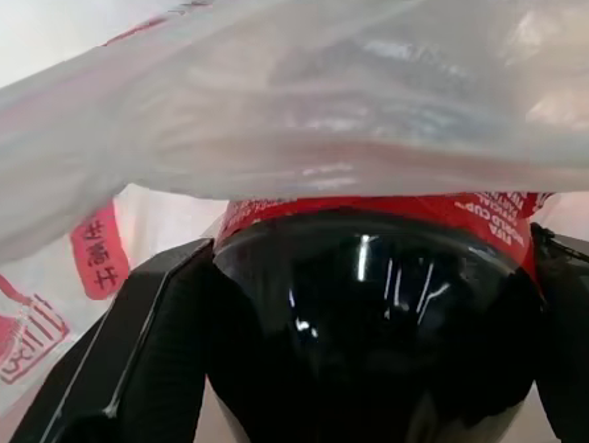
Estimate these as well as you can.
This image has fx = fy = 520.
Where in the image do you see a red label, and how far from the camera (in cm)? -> x=493, y=218, 8 cm
